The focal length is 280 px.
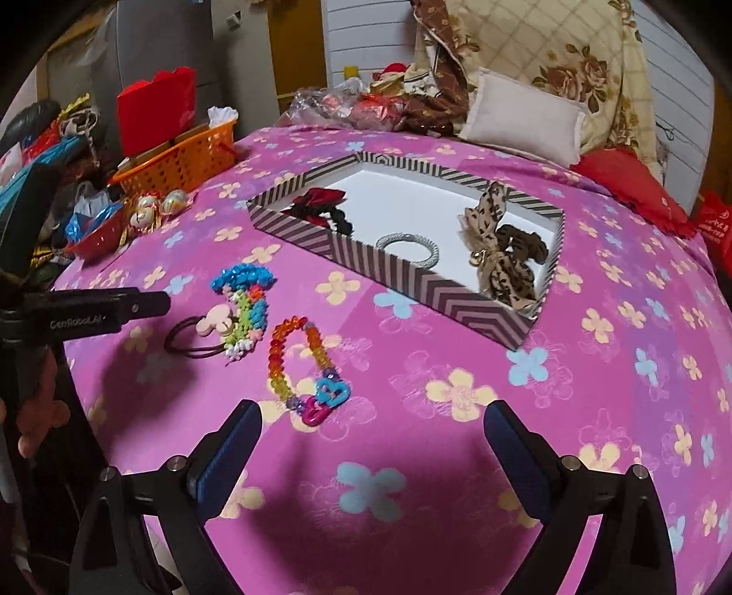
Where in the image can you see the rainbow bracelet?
(277,361)

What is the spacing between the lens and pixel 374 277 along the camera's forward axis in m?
0.237

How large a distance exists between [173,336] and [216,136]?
519mm

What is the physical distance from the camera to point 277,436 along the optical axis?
0.158 metres

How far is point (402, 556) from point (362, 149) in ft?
2.170

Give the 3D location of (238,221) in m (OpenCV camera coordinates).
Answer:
(-0.180, -0.144, 0.343)

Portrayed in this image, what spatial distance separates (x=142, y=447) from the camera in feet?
0.478

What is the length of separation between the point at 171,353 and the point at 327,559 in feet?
0.659

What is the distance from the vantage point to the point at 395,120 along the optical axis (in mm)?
770

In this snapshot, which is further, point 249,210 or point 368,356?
point 249,210

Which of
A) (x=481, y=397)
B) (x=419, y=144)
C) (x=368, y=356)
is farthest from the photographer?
(x=419, y=144)

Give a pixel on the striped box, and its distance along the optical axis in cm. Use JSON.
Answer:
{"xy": [389, 270], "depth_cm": 21.9}

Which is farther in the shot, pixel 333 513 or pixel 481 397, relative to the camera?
pixel 481 397

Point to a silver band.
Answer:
[407, 249]

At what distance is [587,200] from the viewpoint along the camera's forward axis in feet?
1.301

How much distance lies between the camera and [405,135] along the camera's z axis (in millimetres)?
640

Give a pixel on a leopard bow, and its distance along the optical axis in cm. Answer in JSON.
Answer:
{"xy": [489, 238], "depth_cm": 24.5}

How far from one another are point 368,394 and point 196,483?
0.127 m

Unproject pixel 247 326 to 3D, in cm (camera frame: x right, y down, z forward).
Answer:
(-9.5, 0.1, 20.9)

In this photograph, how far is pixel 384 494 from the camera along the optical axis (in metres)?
0.135

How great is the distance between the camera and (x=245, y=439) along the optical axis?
91 mm
